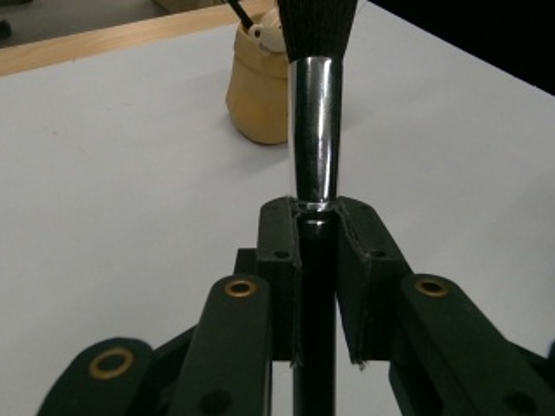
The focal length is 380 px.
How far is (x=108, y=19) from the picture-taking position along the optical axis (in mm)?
1701

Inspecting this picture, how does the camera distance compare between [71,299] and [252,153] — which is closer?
[71,299]

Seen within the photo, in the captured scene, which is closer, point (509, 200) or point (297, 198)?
point (297, 198)

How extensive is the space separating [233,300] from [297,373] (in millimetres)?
34

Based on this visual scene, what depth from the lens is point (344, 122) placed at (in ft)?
1.091

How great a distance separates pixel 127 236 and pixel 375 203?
16.9 cm

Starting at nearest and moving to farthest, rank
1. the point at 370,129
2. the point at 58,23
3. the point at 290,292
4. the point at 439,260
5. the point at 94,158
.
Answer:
the point at 290,292, the point at 439,260, the point at 94,158, the point at 370,129, the point at 58,23

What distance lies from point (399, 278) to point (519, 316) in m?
0.196

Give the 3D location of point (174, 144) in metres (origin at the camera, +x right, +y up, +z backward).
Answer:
(-0.080, 0.049, -0.292)

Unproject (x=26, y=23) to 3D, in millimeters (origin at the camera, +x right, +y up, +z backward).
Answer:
(-1084, 798, -1609)

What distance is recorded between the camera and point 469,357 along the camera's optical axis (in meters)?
0.053

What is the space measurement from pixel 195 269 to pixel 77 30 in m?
1.796

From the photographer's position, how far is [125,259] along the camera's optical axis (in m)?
0.221

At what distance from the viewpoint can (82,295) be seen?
0.669 ft

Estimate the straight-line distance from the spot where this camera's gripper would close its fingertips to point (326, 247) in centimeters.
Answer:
2.6

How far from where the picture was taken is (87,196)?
24.9 centimetres

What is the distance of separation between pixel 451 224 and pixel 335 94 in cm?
21.5

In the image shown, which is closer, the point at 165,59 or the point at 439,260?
the point at 439,260

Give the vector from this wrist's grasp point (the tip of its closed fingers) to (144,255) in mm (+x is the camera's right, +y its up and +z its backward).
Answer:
(-88, -21, -110)

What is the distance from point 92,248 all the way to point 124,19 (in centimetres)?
183.5

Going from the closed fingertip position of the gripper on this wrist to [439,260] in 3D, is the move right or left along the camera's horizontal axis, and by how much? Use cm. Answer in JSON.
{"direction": "right", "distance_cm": 9.5}

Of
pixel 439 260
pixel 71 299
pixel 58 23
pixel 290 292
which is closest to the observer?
pixel 290 292

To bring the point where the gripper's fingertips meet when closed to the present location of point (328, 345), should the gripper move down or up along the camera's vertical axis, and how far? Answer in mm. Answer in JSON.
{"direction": "down", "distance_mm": 25}

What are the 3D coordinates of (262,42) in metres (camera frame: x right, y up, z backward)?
(-0.009, 0.104, -0.235)

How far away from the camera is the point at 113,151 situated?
0.279 m

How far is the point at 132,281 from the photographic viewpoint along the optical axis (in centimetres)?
21.2

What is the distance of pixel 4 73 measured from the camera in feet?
1.187
